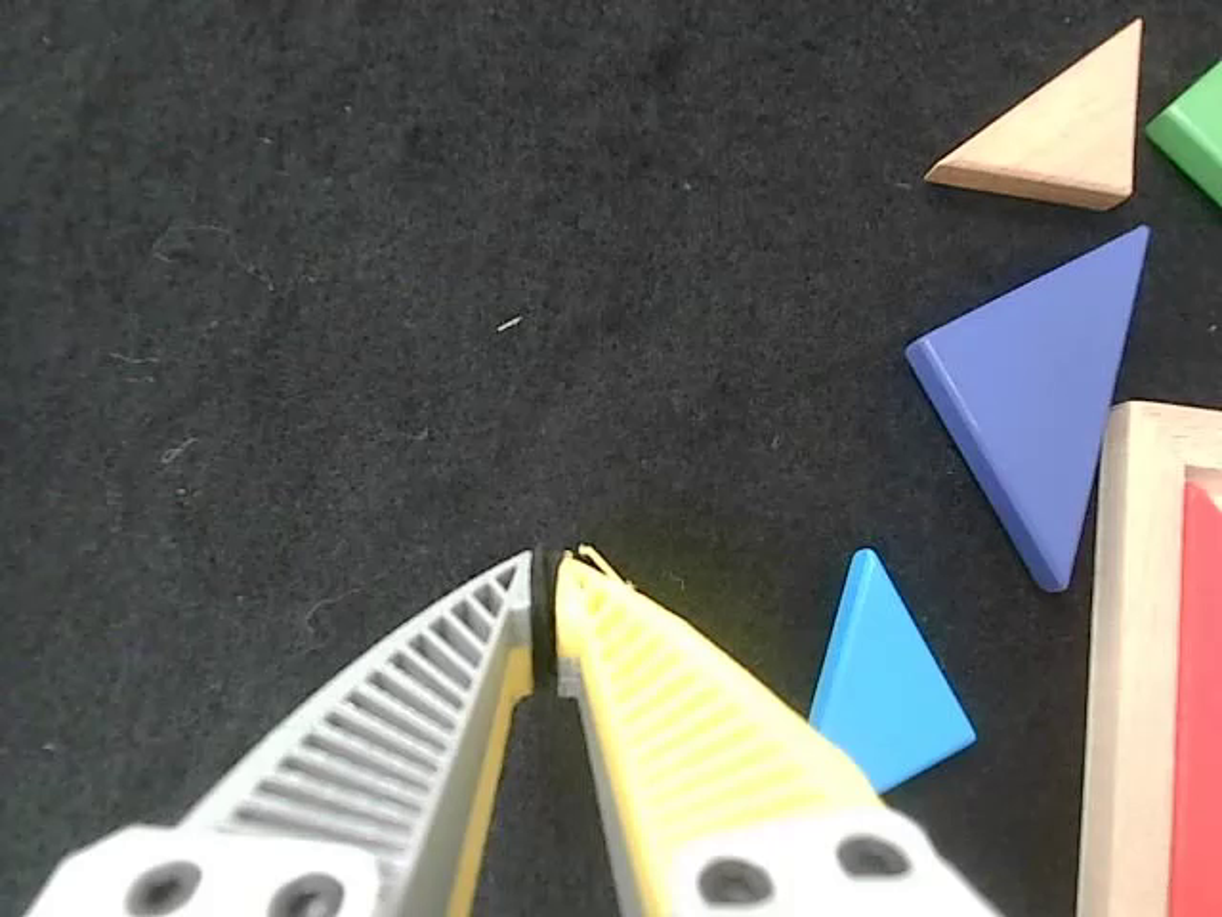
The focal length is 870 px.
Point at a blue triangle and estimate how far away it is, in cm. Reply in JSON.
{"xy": [883, 675], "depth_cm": 13.8}
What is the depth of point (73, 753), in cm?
14.4
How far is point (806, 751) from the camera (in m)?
0.089
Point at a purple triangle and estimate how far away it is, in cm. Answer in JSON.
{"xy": [1039, 390], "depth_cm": 14.7}
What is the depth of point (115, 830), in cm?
14.2
